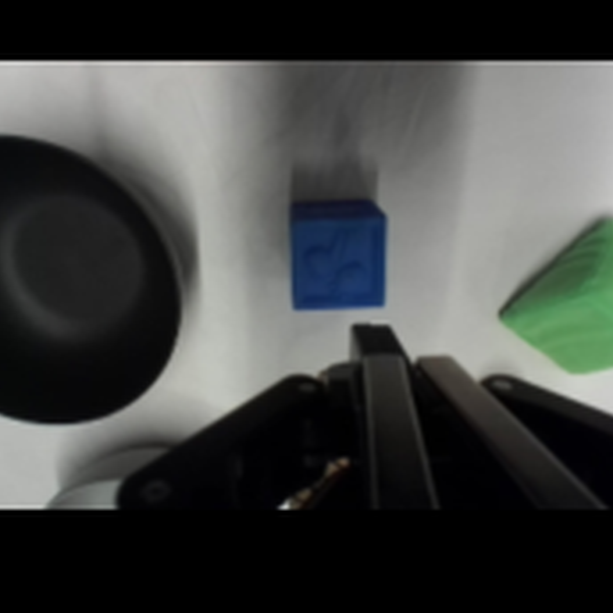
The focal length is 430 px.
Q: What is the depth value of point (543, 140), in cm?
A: 28.0cm from the camera.
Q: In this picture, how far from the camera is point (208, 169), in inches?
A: It's roughly 11.0in from the lens.
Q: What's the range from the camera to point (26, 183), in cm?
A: The depth is 27.4cm.
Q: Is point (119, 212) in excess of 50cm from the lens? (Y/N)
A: N.
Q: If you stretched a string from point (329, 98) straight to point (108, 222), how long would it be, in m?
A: Straight line: 0.169m.
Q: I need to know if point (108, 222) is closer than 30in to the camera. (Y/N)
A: Y.
